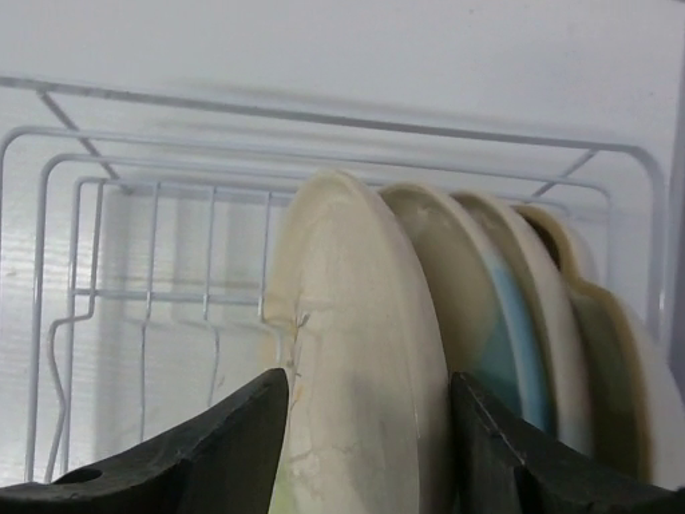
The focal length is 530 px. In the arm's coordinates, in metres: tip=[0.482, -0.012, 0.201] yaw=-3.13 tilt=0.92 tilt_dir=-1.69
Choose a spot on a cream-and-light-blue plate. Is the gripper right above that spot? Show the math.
Cream-and-light-blue plate: pixel (479, 305)
Where the gripper would land: (361, 378)
Gap right in the image ~ 0.033 m
Gap up in the image ~ 0.022 m
Image right, in the arm's axes = (cos(yaw), sin(yaw)) = (cos(-3.13), sin(-3.13)) = (-1.000, -0.012)
Image up, in the arm's axes = (-sin(yaw), cos(yaw)) = (0.012, -1.000)
Move = gap right * image right + gap up * image up = 0.033 * (-1.000, -0.012) + 0.022 * (0.012, -1.000) = (-0.033, -0.022) m
Target = tip + move = (0.482, -0.012) + (-0.033, -0.022) = (0.449, -0.034) m
Length of the move = sqrt((-0.033)**2 + (-0.022)**2) = 0.040 m
Lined up (within 0.02 m)? 0.040 >= 0.02, so no
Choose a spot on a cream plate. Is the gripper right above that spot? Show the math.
Cream plate: pixel (510, 232)
Where the gripper would land: (361, 378)
Gap right in the image ~ 0.046 m
Gap up in the image ~ 0.045 m
Image right, in the arm's axes = (cos(yaw), sin(yaw)) = (cos(-3.13), sin(-3.13)) = (-1.000, -0.012)
Image up, in the arm's axes = (-sin(yaw), cos(yaw)) = (0.012, -1.000)
Move = gap right * image right + gap up * image up = 0.046 * (-1.000, -0.012) + 0.045 * (0.012, -1.000) = (-0.045, -0.046) m
Target = tip + move = (0.482, -0.012) + (-0.045, -0.046) = (0.437, -0.058) m
Length of the move = sqrt((-0.045)**2 + (-0.046)**2) = 0.064 m
Lined up (within 0.02 m)? 0.064 >= 0.02, so no
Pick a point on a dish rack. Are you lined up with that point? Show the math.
Dish rack: pixel (117, 213)
Where the gripper would land: (361, 378)
Gap right in the image ~ -0.128 m
Gap up in the image ~ 0.084 m
Image right, in the arm's axes = (cos(yaw), sin(yaw)) = (cos(-3.13), sin(-3.13)) = (-1.000, -0.012)
Image up, in the arm's axes = (-sin(yaw), cos(yaw)) = (0.012, -1.000)
Move = gap right * image right + gap up * image up = -0.128 * (-1.000, -0.012) + 0.084 * (0.012, -1.000) = (0.129, -0.082) m
Target = tip + move = (0.482, -0.012) + (0.129, -0.082) = (0.611, -0.094) m
Length of the move = sqrt(0.129**2 + (-0.082)**2) = 0.153 m
Lined up (within 0.02 m)? 0.153 >= 0.02, so no
